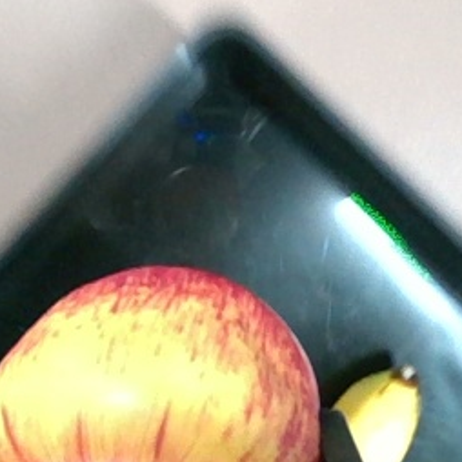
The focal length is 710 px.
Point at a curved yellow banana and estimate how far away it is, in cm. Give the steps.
Location: (381, 402)
Endpoints: (368, 375), (407, 453)
Span in pixels = sqrt((407 - 368)**2 + (453 - 375)**2) = 87 px
Actual span ~ 3.9 cm
Depth = focal length * actual span / span in pixels = 710 * 3.9 / 87 = 31.8 cm
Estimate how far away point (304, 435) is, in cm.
12.7
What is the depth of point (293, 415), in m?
0.127
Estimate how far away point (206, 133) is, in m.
0.344
